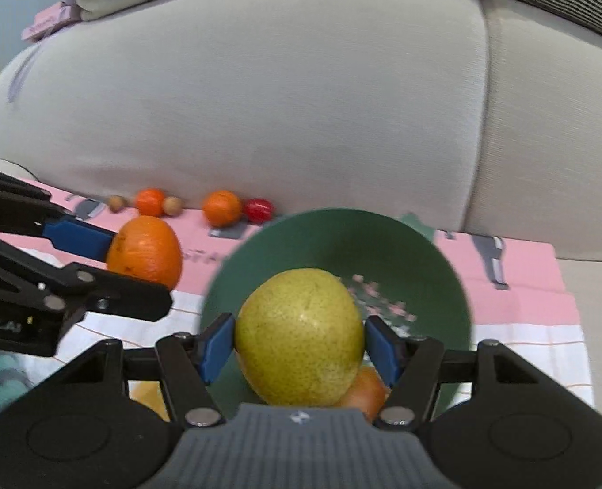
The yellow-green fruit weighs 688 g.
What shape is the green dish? The green dish is round.
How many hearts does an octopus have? An octopus has three hearts.
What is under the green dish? A pink and white cloth.
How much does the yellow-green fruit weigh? The yellow-green fruit weighs 688 g.
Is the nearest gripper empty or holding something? Holding something.
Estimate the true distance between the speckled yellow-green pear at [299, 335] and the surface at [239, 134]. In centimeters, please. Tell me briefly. About 30.2 cm apart.
